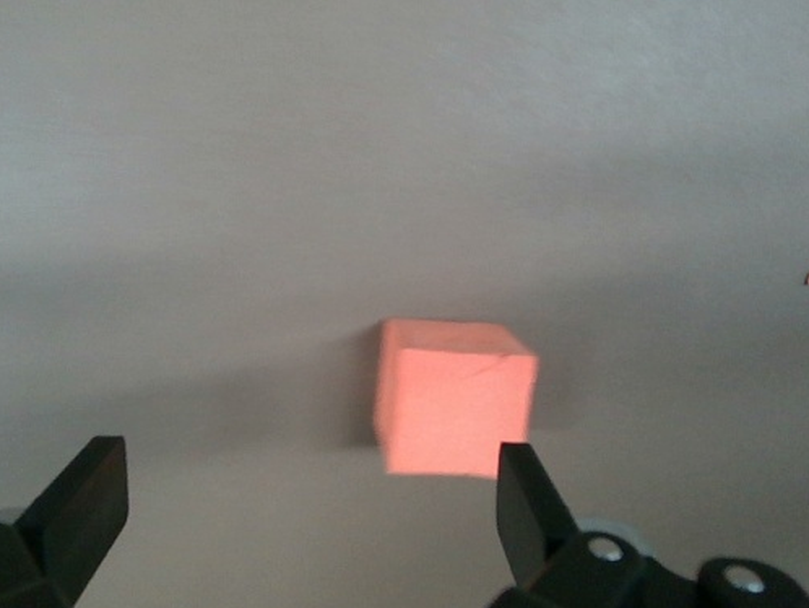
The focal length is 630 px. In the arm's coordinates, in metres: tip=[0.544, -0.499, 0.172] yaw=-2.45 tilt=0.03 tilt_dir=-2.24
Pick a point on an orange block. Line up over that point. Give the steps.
Orange block: pixel (457, 379)
Spot straight below the gripper: (323, 330)
Gap right in the picture ≈ 0.062 m
Gap up in the picture ≈ -0.013 m
Picture right, in the arm's axes = (cos(yaw), sin(yaw)) = (cos(-2.45), sin(-2.45)) = (-0.770, -0.638)
Picture up, in the arm's axes = (-sin(yaw), cos(yaw)) = (0.638, -0.770)
Move = gap right × picture right + gap up × picture up = 0.062 × (-0.770, -0.638) + (-0.013) × (0.638, -0.770) = (-0.056, -0.030) m
New position = tip + move = (0.544, -0.499) + (-0.056, -0.030) = (0.488, -0.529) m
Length of the move = √((-0.056)² + (-0.030)²) = 0.064 m
Lined up before moving (within 0.02 m)? 0.064 ≥ 0.02, so no
